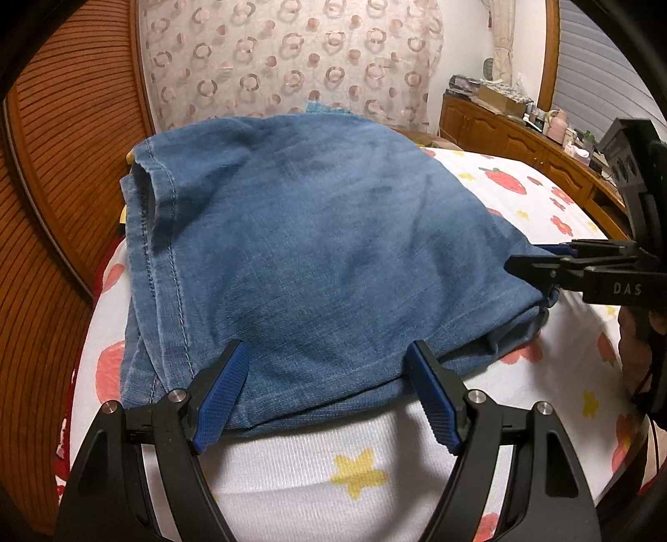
farther from camera (the spot at (476, 402) vs the spot at (474, 161)): spot at (474, 161)
camera range to the spot at (459, 116) (cm): 151.4
nearer of the spot at (325, 481) and the spot at (227, 160): spot at (325, 481)
the spot at (273, 75)-the spot at (418, 450) closer to camera: spot at (418, 450)
